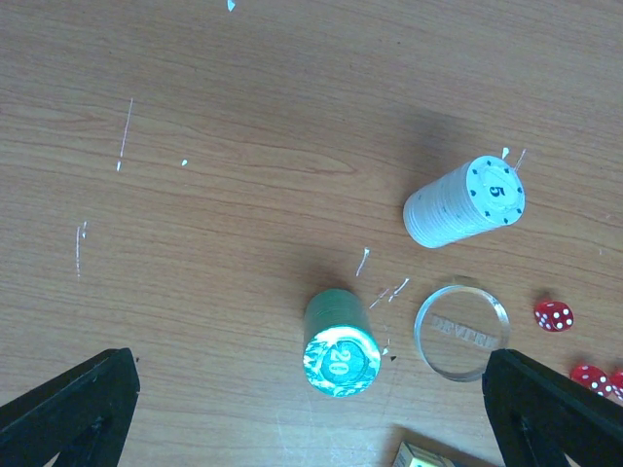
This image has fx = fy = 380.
Q1. How much is the distance from the point at (49, 334) to the point at (426, 395) in metres? Leave out the unit.
A1. 0.237

Q2. Could you estimate how far the point at (139, 125) is from the camera in metres? Leave out the unit.
A2. 0.234

Q3. Give the depth of the point at (373, 317) relative to the camera. Answer in metres. Leave out the unit.
A3. 0.244

